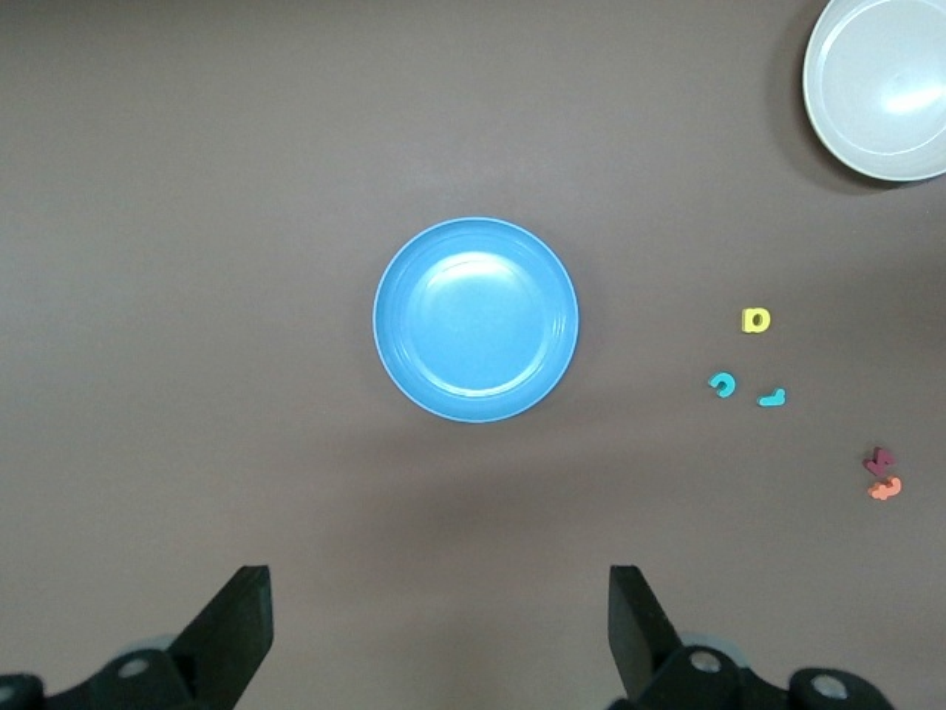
How much must you move, and which ways, to put your fingers on the blue plate located at column 475, row 302? Reply in plain English.
=> It's 0.7 cm to the right, 8.5 cm up and 41.1 cm forward.
